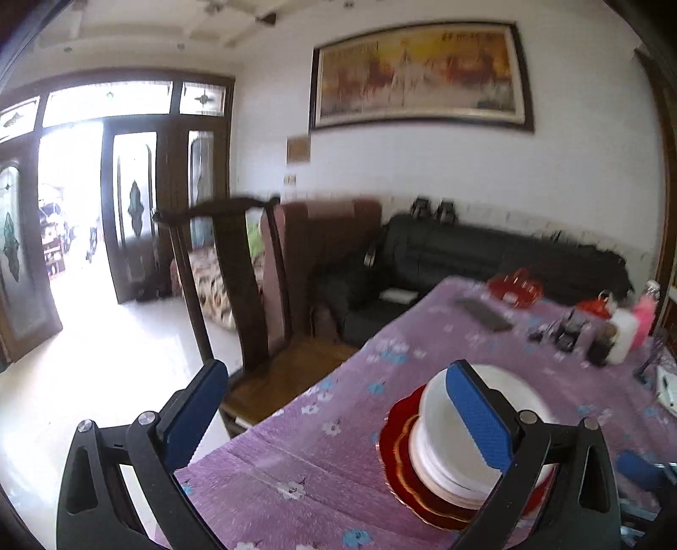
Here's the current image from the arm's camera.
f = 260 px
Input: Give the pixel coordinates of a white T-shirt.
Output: This image doesn't seem to have a white T-shirt in it.
